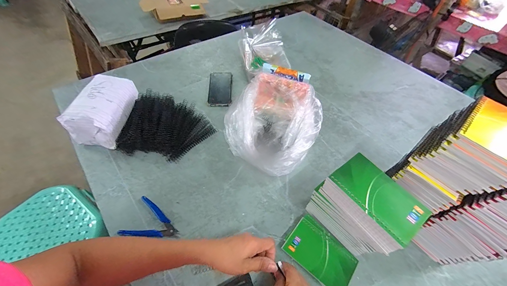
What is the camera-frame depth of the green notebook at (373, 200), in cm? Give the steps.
Edge pixels: (344, 163), (418, 231)
Actual size across the line of sight ~ 15.3 cm
Apparent size = sqrt((418 - 344)**2 + (231 - 163)**2) = 100 px
Focal length ~ 210 px
Distance from the camera = focal length * actual size / apparent size = 210 * 15.3 / 100 = 32.1 cm
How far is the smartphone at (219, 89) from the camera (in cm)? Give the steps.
Edge pixels: (219, 72), (219, 106)
Actual size across the line of sight ~ 11.7 cm
Apparent size = 106 - 72 = 34 px
Distance from the camera = focal length * actual size / apparent size = 210 * 11.7 / 34 = 72.3 cm
